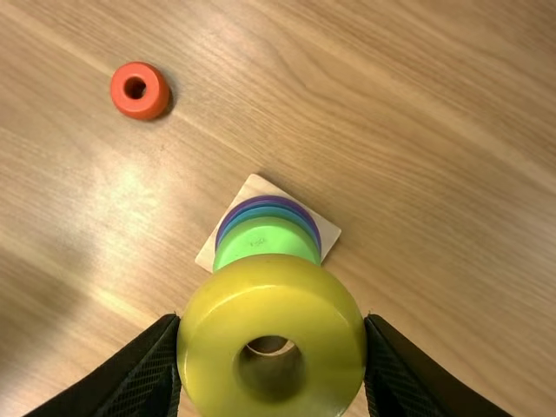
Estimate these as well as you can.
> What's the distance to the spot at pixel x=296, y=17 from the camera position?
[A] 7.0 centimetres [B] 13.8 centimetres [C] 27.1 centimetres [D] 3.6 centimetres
C
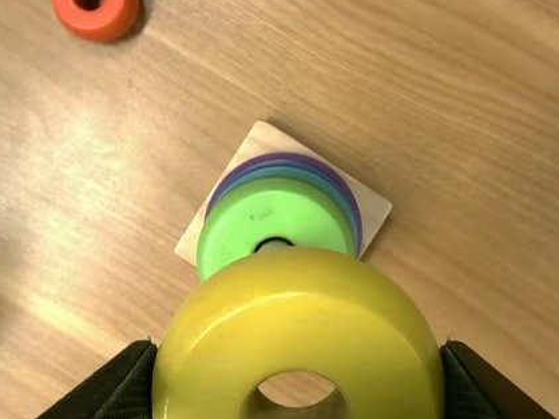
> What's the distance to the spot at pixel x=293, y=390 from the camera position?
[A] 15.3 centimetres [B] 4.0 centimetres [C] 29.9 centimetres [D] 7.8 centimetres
C
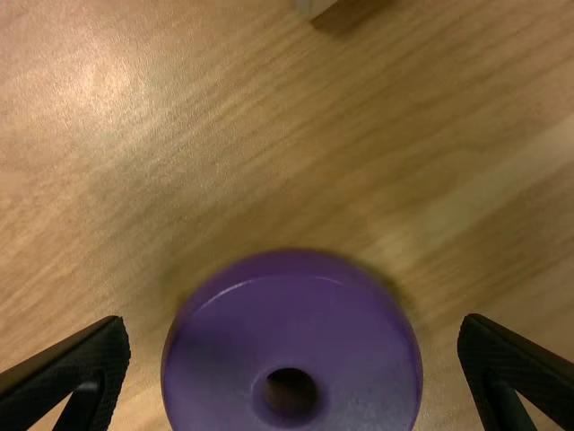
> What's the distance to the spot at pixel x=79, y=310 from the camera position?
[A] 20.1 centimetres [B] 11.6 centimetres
B
